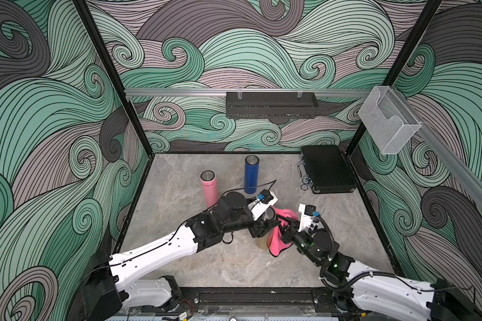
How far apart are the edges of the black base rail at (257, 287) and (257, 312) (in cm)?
7.5
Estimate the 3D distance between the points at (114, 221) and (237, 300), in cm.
63.1
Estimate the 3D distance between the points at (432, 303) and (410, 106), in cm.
70.8
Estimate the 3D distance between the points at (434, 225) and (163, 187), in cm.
113.6
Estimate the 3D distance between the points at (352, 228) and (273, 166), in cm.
48.7
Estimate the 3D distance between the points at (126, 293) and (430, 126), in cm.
106.4
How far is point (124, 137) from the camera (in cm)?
102.0
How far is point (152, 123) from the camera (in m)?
1.14
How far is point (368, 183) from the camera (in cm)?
109.9
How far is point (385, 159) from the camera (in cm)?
97.1
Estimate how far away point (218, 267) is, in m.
0.83
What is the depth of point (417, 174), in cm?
80.5
